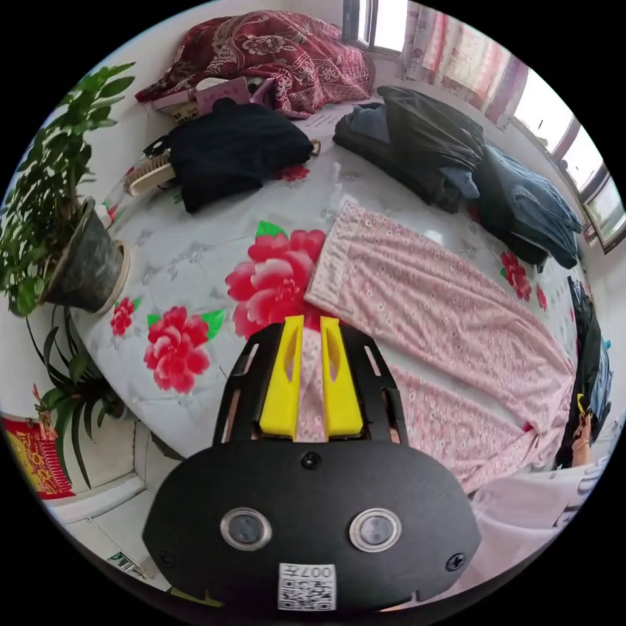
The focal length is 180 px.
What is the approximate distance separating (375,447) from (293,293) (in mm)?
201

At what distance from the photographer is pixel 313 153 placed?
0.997 ft

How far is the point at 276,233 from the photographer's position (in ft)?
0.822

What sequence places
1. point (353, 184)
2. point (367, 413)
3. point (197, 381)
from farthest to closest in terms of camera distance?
point (353, 184) → point (197, 381) → point (367, 413)

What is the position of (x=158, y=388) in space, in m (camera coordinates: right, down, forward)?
(-0.223, 0.099, 0.191)

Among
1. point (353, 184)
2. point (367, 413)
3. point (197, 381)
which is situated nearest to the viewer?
point (367, 413)

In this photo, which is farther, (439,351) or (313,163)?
(313,163)

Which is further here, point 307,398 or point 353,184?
point 353,184

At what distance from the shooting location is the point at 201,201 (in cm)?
24.9

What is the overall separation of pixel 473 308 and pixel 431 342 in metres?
0.112

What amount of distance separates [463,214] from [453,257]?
0.162 meters

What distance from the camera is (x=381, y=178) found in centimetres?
29.6

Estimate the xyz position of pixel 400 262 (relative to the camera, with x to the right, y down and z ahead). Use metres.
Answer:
(0.125, -0.083, 0.248)

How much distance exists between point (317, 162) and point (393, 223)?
212 millimetres

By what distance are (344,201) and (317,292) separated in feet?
0.592

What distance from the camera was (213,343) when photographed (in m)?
0.213

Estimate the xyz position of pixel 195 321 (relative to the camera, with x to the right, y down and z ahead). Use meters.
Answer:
(-0.164, 0.004, 0.220)

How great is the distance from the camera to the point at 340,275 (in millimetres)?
227

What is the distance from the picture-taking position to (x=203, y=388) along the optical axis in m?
0.198

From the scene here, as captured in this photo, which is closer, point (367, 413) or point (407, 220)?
point (367, 413)

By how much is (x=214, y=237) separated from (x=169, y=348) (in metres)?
0.181

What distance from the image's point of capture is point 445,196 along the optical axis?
0.247 m

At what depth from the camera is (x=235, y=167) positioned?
0.220m
